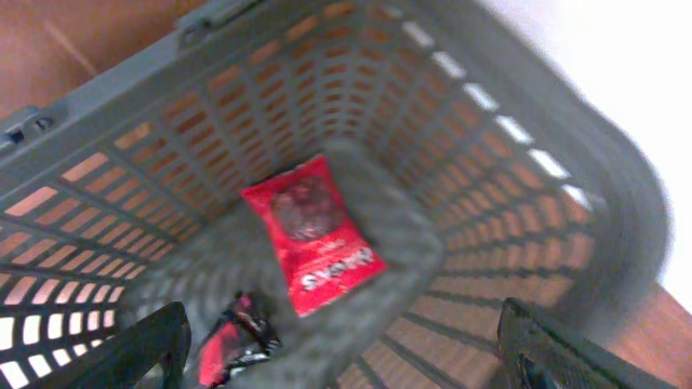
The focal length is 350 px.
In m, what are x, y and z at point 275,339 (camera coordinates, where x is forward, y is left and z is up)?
(0.398, 0.081, -0.164)

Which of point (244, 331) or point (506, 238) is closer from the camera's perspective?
point (506, 238)

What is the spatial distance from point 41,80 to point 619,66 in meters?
0.582

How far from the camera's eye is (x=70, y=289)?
0.318m

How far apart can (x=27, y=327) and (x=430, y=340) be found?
0.333 m

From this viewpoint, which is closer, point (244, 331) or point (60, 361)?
point (60, 361)

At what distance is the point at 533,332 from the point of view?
0.079m

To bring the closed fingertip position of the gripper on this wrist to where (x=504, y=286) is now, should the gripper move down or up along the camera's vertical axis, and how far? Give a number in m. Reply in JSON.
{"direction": "down", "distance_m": 0.044}

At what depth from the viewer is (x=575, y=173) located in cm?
24.1

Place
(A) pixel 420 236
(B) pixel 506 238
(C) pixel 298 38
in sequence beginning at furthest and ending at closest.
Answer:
(A) pixel 420 236 → (B) pixel 506 238 → (C) pixel 298 38

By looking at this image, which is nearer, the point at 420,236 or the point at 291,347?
the point at 291,347

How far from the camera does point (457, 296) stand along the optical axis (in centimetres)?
34.1

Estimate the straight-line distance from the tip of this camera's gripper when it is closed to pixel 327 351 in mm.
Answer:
341

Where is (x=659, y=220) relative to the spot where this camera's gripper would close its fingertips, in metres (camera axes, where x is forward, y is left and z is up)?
(0.109, -0.184, 0.019)

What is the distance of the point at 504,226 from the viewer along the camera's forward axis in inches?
13.13

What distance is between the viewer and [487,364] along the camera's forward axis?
227 millimetres

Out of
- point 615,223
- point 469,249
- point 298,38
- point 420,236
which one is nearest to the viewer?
point 615,223

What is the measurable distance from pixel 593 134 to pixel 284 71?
24.0 centimetres

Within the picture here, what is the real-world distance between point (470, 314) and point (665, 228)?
148 mm

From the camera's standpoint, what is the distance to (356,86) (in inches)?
15.03

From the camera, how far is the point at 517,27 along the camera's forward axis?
1.424ft

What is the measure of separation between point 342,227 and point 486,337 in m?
0.210

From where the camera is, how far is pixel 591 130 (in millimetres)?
225

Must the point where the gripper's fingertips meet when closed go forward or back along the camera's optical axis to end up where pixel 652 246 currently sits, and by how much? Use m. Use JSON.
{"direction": "forward", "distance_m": 0.105}

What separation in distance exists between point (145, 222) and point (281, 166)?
16.8 cm

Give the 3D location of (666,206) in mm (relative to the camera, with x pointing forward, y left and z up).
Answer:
(205, -189, -7)

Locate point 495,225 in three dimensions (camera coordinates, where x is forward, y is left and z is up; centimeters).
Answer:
(34.5, -14.7, -2.9)
